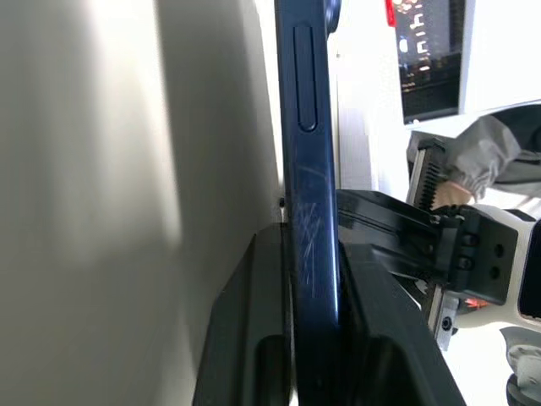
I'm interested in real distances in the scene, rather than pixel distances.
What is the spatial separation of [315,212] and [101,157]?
5.0 centimetres

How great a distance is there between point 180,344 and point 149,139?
5.5 cm

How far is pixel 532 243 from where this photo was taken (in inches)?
5.78

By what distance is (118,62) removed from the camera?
8.2 cm

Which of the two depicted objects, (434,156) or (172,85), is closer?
(172,85)

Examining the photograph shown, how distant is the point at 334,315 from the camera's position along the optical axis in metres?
0.064

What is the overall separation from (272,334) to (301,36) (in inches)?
2.35

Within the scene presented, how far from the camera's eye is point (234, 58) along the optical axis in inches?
5.21

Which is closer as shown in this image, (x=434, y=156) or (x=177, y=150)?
(x=177, y=150)

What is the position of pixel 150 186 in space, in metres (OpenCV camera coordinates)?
(-0.031, -0.005, 0.087)

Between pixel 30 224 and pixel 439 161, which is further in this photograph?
pixel 439 161

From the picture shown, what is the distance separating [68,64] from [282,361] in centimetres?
7.6

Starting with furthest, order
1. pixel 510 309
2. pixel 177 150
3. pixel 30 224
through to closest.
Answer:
pixel 510 309 > pixel 177 150 > pixel 30 224

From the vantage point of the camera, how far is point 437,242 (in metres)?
0.152

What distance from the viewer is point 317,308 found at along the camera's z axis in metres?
0.064

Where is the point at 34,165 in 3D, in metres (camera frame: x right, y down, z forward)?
(-0.046, -0.008, 0.064)

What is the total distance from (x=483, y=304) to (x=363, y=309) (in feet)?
0.413

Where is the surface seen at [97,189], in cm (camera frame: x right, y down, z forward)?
(-3.9, -0.3, 7.4)

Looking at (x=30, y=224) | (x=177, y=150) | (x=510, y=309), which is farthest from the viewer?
(x=510, y=309)

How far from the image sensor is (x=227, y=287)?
7.2cm

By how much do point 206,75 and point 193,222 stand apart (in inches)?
2.06

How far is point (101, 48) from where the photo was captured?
3.09 inches

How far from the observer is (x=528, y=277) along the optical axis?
14.6 centimetres
